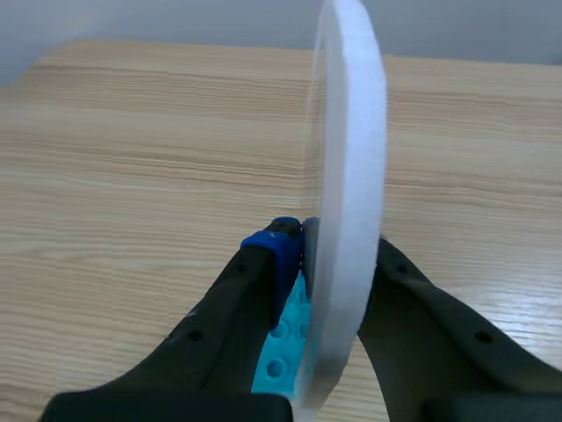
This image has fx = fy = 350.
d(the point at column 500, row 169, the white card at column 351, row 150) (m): 0.272
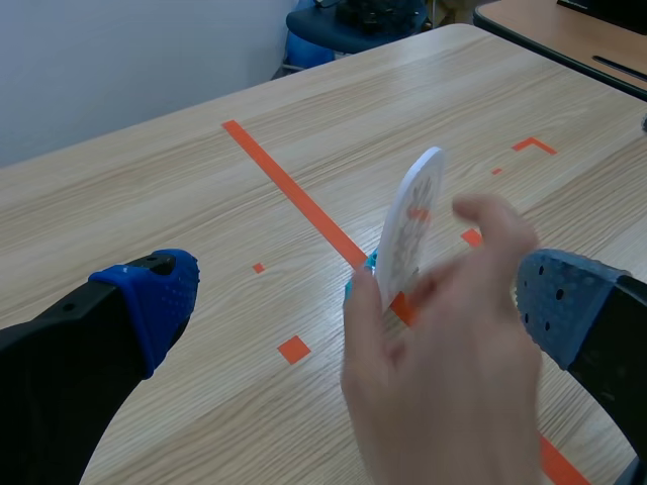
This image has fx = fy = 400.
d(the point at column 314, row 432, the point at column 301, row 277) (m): 0.138
